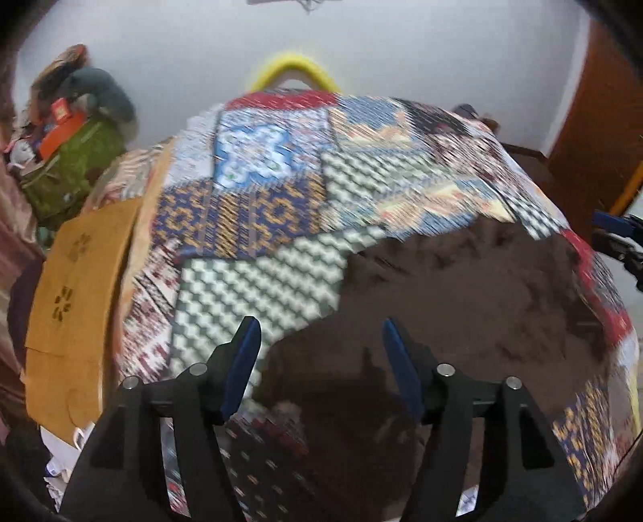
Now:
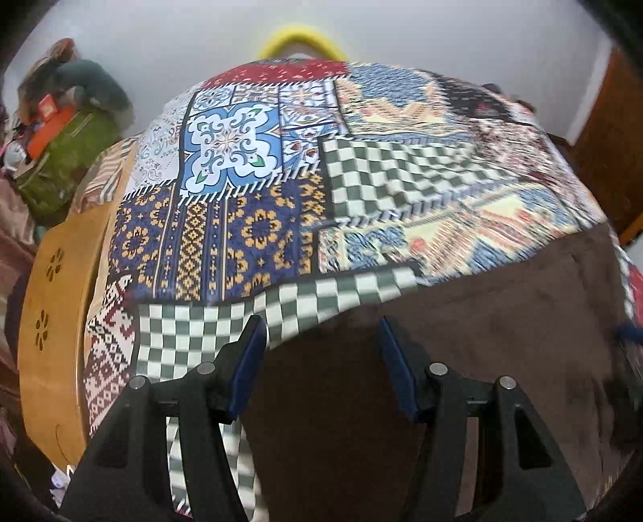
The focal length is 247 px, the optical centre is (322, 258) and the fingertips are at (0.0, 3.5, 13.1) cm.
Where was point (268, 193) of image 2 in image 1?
[284, 188]
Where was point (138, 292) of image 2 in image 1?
[188, 251]
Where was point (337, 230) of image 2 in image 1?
[332, 209]
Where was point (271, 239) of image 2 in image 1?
[287, 216]
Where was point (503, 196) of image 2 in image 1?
[445, 185]
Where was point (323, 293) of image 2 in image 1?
[325, 242]
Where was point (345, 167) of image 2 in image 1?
[337, 171]
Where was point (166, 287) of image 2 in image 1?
[211, 248]
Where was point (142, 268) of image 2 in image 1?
[189, 236]
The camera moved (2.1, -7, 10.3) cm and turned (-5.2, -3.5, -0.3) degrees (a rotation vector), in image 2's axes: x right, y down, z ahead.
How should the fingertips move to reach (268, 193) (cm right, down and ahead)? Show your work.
Same point in image 1: (284, 188)
Lens distortion: small
With the camera's turn undone = (284, 188) rotated by (5.2, 3.5, 0.3) degrees = (299, 164)
Parallax in x = 299 - 268 = 31 px
Pixels from centre = 299 - 322 = -23 px
Depth = (focal length * move right - pixels from centre * move ahead) / parallax = (247 * 2.1 - (-23) * 10.3) / 31 = (518.7 - (-236.9)) / 31 = 755.6 / 31 = 24.4 cm
Right of the camera ~ -5.6 cm
Down from the camera ~ -6.7 cm
Offset = (right, down, depth) - fingertips = (-5.6, -6.7, 24.4) - (0.0, 3.5, 13.1) = (-5.6, -10.2, 11.3) cm
Is that point where the fingertips would close? no
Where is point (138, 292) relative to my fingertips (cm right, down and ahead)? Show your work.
Same point in image 1: (188, 251)
Lens distortion: too large to triangulate
Estimated depth ~ 19.4 cm
Right of the camera ~ -18.4 cm
Down from the camera ~ 3.4 cm
Offset = (right, down, depth) - fingertips = (-18.4, 3.4, 19.4) - (0.0, 3.5, 13.1) = (-18.4, -0.1, 6.3) cm
Is that point where the fingertips would close? no
